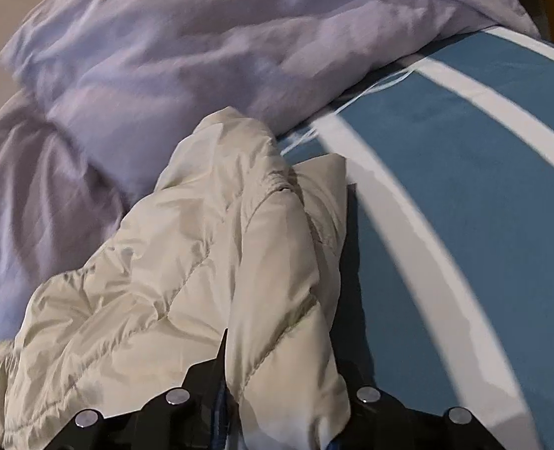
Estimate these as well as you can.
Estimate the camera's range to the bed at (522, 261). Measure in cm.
12.6

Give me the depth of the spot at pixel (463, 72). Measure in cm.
23.3

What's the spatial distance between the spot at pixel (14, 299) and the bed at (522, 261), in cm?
66.2

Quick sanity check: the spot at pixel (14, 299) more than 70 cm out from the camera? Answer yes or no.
No

